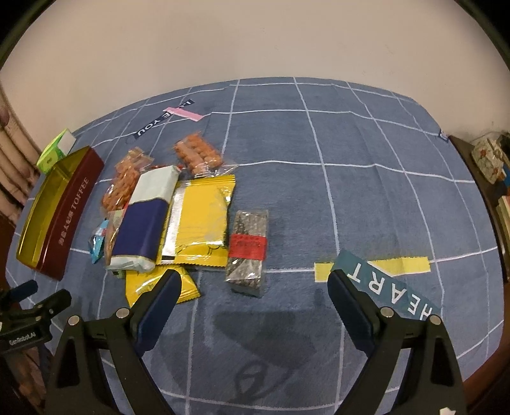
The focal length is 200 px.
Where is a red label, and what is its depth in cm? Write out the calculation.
Position in the image: (248, 247)
Edges: (229, 245), (265, 248)
Span in pixels = sqrt((265 - 229)**2 + (248 - 245)**2) = 36 px
True span ~ 2.7 cm
Distance from the camera = focal length * true span / span in pixels = 200 * 2.7 / 36 = 15.0 cm
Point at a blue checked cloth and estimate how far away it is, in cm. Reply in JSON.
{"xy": [349, 166], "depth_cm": 21.5}
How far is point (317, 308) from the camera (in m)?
0.14
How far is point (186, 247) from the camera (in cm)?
16.1
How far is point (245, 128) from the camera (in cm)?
26.9
